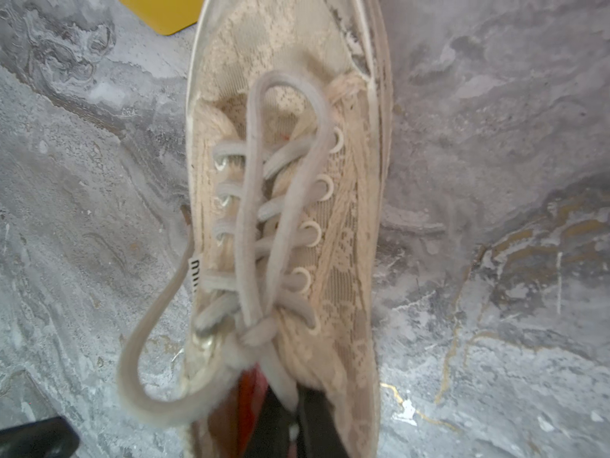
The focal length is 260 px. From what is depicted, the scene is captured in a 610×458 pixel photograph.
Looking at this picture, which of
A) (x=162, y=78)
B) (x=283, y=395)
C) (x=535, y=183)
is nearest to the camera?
(x=283, y=395)

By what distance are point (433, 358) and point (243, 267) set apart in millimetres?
115

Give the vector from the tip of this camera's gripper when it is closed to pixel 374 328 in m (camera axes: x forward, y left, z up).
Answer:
(0.047, -0.041, -0.001)

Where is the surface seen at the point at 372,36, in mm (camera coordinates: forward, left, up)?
(93, -24, 65)

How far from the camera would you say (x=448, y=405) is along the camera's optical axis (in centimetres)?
13.6

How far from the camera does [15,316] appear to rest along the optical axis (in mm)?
228

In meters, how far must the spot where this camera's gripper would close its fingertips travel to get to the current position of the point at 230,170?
0.077

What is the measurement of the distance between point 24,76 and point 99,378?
0.791 ft

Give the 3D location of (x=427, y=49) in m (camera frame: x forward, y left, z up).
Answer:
(0.125, -0.059, 0.081)

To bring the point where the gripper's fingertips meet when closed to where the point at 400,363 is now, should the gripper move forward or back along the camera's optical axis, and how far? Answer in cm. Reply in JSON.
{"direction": "forward", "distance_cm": 4.5}

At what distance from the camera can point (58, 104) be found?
0.634 ft

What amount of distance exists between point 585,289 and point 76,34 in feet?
1.124

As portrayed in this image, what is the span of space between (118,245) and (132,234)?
0.053 ft

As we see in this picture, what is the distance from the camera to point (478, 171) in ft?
0.407

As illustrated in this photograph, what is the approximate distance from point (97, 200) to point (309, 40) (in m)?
0.191

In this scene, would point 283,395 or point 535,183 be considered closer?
point 283,395

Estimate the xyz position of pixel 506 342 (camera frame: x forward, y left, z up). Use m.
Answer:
(0.127, -0.096, -0.051)

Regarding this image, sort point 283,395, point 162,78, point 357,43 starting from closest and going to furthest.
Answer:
point 283,395 < point 357,43 < point 162,78

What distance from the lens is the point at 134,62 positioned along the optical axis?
0.562ft

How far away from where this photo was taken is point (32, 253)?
0.215 m

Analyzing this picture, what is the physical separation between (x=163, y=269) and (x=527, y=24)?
0.770 ft

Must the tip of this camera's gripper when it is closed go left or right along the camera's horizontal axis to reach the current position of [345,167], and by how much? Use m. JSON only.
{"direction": "right", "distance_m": 0.018}

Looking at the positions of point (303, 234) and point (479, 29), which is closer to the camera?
point (303, 234)

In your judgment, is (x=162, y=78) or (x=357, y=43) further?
(x=162, y=78)

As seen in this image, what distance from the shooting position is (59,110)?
0.194 metres

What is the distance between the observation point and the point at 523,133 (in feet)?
0.388

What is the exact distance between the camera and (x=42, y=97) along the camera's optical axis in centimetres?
19.8
